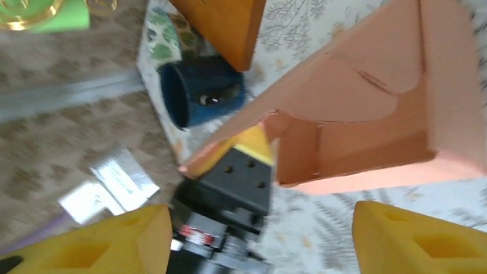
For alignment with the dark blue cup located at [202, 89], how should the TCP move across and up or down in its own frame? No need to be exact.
Left by 6 cm, down by 8 cm.
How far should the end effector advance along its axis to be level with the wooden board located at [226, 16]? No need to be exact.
32 cm.
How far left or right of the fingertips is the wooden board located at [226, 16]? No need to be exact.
Left by 4 cm.
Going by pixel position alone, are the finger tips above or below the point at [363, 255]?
Above.
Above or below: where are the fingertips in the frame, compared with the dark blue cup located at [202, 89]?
Below.
